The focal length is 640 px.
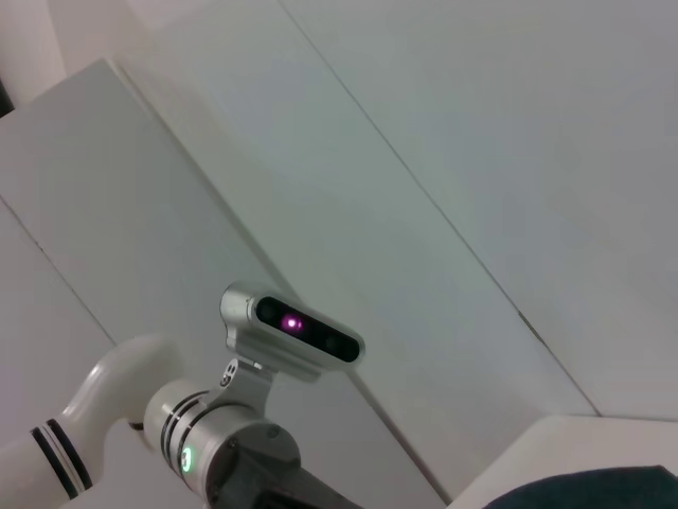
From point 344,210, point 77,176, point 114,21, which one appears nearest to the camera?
point 344,210

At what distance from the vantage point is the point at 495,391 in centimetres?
92.1

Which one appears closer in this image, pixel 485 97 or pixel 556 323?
pixel 485 97

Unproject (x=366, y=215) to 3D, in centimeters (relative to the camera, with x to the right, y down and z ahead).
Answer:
(2.8, -5.8, 89.2)

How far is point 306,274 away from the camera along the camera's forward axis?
4.262ft

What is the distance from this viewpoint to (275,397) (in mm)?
1469

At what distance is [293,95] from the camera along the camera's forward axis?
32.90 inches

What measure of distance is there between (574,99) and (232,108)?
64.9 cm

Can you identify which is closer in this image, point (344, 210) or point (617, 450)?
point (617, 450)

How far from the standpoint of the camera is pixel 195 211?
4.831ft

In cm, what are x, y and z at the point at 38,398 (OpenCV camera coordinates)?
(-66.0, 30.2, 139.1)

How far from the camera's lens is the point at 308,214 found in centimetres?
105.7

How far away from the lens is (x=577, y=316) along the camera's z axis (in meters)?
0.660

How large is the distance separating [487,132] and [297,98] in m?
0.322

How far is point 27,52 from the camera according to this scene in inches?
82.92

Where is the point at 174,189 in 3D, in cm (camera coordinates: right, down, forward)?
(-39.2, -15.6, 146.9)

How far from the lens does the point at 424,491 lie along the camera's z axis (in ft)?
4.940

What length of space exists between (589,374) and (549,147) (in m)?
0.293

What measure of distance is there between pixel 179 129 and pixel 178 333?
451mm

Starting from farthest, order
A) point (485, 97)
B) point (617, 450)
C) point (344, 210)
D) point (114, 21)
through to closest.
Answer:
point (114, 21)
point (344, 210)
point (617, 450)
point (485, 97)

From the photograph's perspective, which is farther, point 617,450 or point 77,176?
point 77,176

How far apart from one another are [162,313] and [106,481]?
0.379m

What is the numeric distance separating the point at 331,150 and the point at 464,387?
1.404 ft
